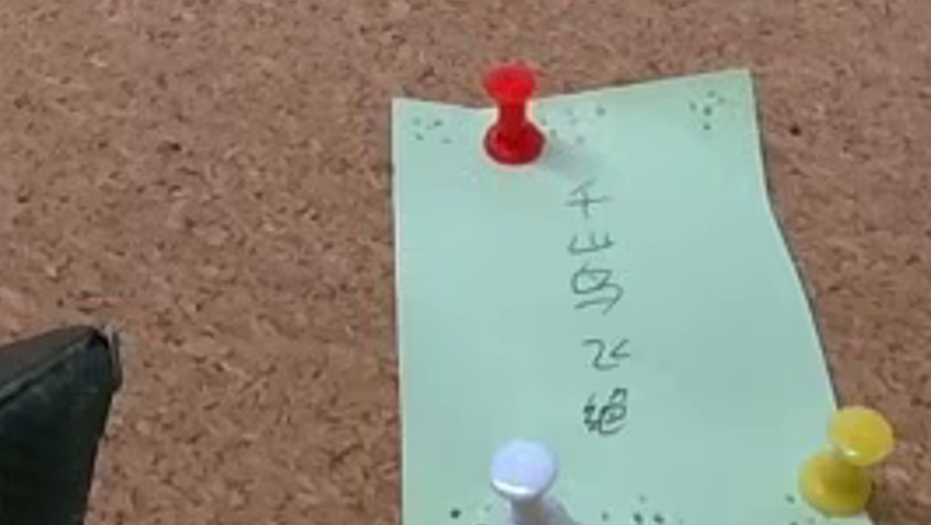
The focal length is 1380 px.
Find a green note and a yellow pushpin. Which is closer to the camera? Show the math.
Green note: pixel (607, 309), depth ≈ 16.7 cm
Yellow pushpin: pixel (838, 477), depth ≈ 14.6 cm
Comparison: 14.6 < 16.7
Answer: yellow pushpin
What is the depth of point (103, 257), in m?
0.170
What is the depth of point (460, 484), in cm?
14.8
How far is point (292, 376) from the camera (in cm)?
15.8
